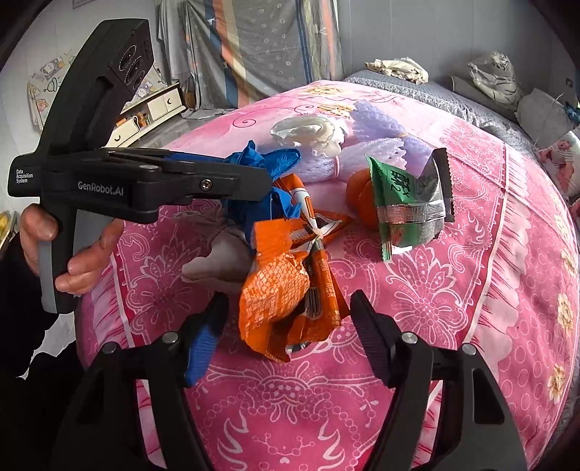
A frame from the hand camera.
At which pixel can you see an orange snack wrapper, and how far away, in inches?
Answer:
283,283, 3.8 inches
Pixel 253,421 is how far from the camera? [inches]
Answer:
3.5 inches.
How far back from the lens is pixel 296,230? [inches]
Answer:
4.7 inches.
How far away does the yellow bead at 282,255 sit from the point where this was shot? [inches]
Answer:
I can't tell, because I don't see any yellow bead.
